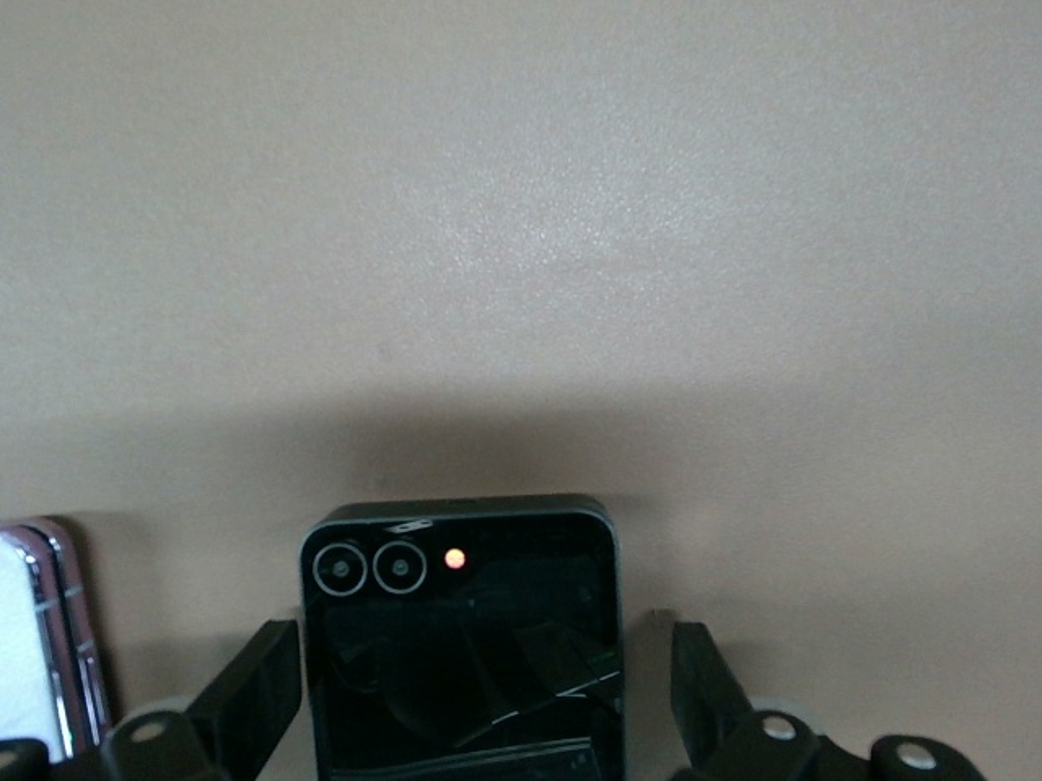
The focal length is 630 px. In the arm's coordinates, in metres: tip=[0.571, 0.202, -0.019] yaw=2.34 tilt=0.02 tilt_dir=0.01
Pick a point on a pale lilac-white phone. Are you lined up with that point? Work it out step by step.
Pale lilac-white phone: pixel (43, 635)
Where the gripper would land: (486, 636)
Gap right in the image ≈ -0.094 m
Gap up in the image ≈ 0.015 m
Image right, in the arm's axes = (cos(yaw), sin(yaw)) = (cos(2.34), sin(2.34)) = (-0.696, 0.718)
Image up, in the arm's axes = (-sin(yaw), cos(yaw)) = (-0.718, -0.696)
Move = gap right × image right + gap up × image up = -0.094 × (-0.696, 0.718) + 0.015 × (-0.718, -0.696) = (0.055, -0.078) m
New position = tip + move = (0.571, 0.202) + (0.055, -0.078) = (0.626, 0.124) m
Distance to move = √(0.055² + (-0.078)²) = 0.095 m
Lined up (within 0.02 m)? 0.095 ≥ 0.02, so no
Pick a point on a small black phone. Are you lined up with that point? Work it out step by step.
Small black phone: pixel (464, 635)
Where the gripper would land: (486, 636)
Gap right in the image ≈ -0.002 m
Gap up in the image ≈ 0.014 m
Image right, in the arm's axes = (cos(yaw), sin(yaw)) = (cos(2.34), sin(2.34)) = (-0.696, 0.718)
Image up, in the arm's axes = (-sin(yaw), cos(yaw)) = (-0.718, -0.696)
Move = gap right × image right + gap up × image up = -0.002 × (-0.696, 0.718) + 0.014 × (-0.718, -0.696) = (-0.009, -0.011) m
New position = tip + move = (0.571, 0.202) + (-0.009, -0.011) = (0.562, 0.191) m
Distance to move = √((-0.009)² + (-0.011)²) = 0.014 m
Lined up (within 0.02 m)? 0.014 < 0.02, so yes
